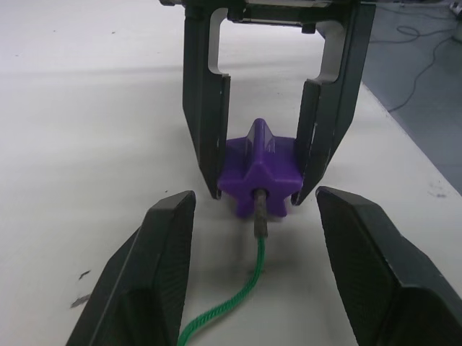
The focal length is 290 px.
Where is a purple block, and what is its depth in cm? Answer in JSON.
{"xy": [260, 158], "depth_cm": 10.0}
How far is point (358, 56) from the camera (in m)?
0.09
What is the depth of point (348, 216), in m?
0.07
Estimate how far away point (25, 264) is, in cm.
10.8
